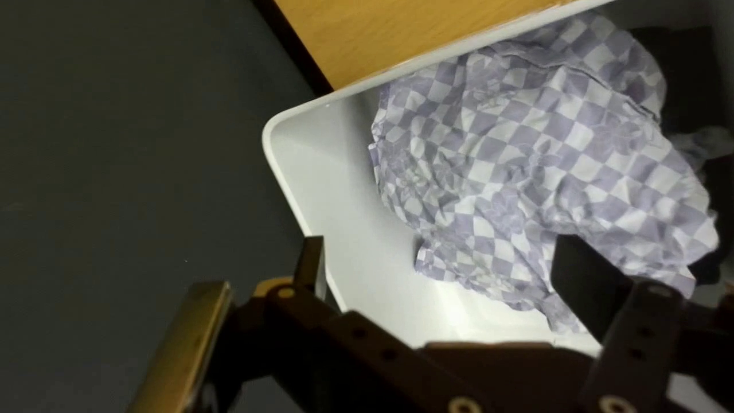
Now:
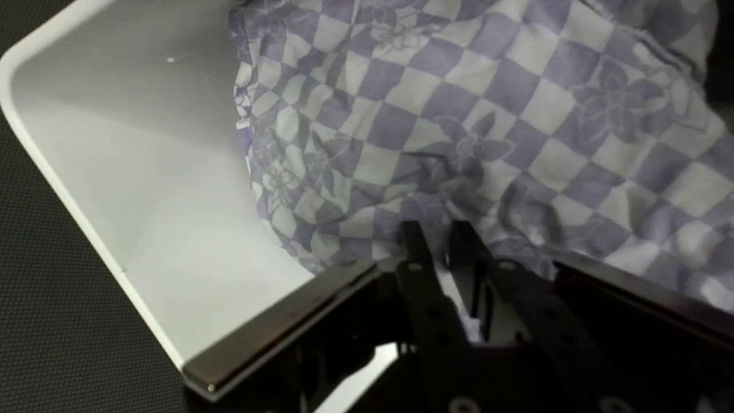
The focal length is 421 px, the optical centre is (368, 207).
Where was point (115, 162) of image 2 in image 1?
[307, 175]
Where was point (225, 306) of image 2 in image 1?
[359, 267]
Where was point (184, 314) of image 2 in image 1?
[341, 270]
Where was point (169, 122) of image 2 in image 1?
[329, 149]
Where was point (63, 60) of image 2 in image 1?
[295, 119]
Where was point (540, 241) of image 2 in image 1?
[572, 216]
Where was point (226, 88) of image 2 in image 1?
[356, 124]
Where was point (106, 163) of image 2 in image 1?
[304, 176]
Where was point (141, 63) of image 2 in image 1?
[320, 114]
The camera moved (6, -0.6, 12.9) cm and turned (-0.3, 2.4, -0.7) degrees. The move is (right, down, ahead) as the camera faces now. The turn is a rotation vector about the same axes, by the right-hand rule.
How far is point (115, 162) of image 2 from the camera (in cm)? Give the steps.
Match in image 1: (307, 175)
Lens distortion: small
Without the rotation = (307, 175) rotated by (0.3, -2.4, 0.7) degrees = (289, 172)
Parallax in x = 289 - 115 = 174 px
Pixels from centre = 289 - 368 = -79 px
Depth = (focal length * move right - pixels from centre * move ahead) / parallax = (421 * 6 - (-79) * 12.9) / 174 = (2526 - (-1019.1)) / 174 = 3545.1 / 174 = 20.4 cm
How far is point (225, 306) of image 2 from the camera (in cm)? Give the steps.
Match in image 1: (359, 267)
Lens distortion: small
Without the rotation = (359, 267) rotated by (0.3, -2.4, 0.7) degrees = (341, 265)
Parallax in x = 341 - 225 = 116 px
Pixels from centre = 341 - 368 = -27 px
Depth = (focal length * move right - pixels from centre * move ahead) / parallax = (421 * 6 - (-27) * 12.9) / 116 = (2526 - (-348.3)) / 116 = 2874.3 / 116 = 24.8 cm
